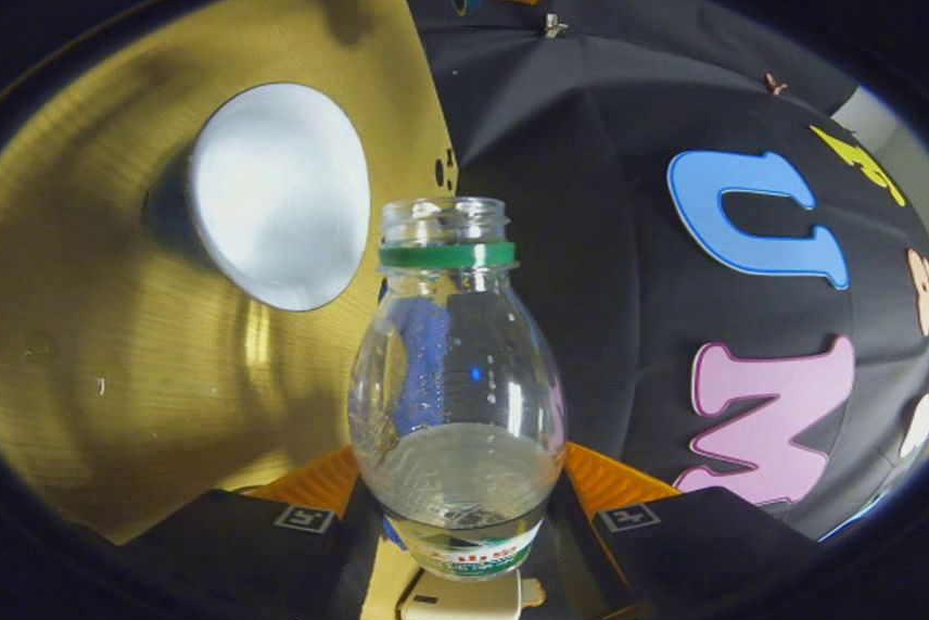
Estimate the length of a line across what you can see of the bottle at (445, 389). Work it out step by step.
Physical size: about 5.8 cm
Opposite edges: (351, 389), (560, 389)
Apparent size = 560 - 351 = 209 px
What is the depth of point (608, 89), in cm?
48.5
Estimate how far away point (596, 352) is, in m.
0.40
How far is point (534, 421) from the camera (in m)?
0.09
